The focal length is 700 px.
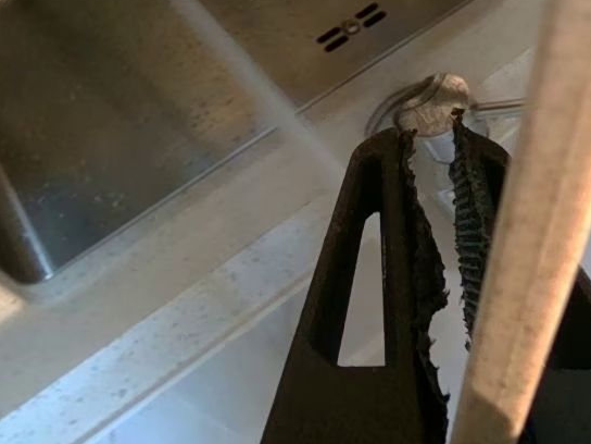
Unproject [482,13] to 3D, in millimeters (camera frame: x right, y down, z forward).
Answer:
(129, -144, 467)

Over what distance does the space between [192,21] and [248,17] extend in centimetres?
3.7

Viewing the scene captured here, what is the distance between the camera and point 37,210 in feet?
1.407

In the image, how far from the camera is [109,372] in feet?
1.571

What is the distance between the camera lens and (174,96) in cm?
45.1

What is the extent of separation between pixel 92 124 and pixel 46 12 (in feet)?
0.311

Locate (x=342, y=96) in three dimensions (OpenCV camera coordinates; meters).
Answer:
(0.030, -0.080, 0.444)

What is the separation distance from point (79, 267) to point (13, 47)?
16.2cm

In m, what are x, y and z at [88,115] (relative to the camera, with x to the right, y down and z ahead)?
(-0.128, -0.067, 0.450)

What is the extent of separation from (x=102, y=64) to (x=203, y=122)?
0.080 m

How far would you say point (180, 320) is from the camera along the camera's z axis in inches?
19.25

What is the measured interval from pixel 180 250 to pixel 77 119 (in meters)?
0.104

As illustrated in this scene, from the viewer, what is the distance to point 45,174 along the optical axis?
437 mm

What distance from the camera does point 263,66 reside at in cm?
45.3

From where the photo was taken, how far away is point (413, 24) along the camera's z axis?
45.7 cm

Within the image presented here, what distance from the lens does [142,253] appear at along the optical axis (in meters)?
0.427

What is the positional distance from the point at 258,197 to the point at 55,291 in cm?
13.1

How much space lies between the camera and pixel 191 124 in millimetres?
443
